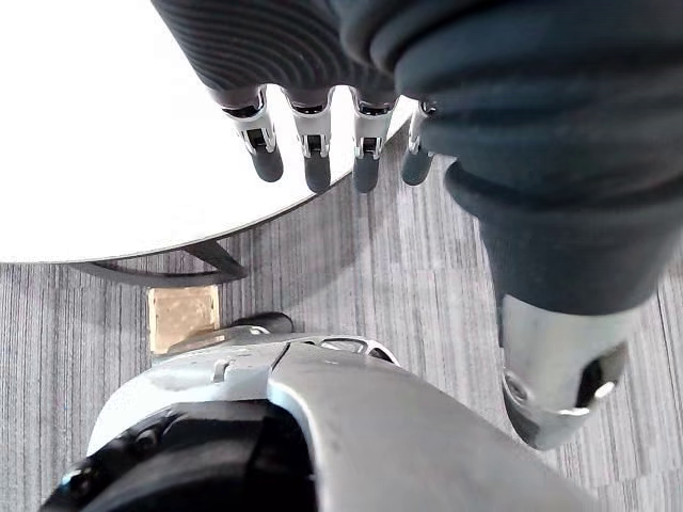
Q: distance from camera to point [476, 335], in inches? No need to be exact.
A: 26 in.
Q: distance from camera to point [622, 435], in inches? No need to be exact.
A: 26 in.
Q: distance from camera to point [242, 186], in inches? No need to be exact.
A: 10 in.
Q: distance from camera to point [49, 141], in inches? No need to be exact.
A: 9 in.
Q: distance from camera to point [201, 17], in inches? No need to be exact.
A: 3 in.
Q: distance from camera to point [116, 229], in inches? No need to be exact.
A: 9 in.
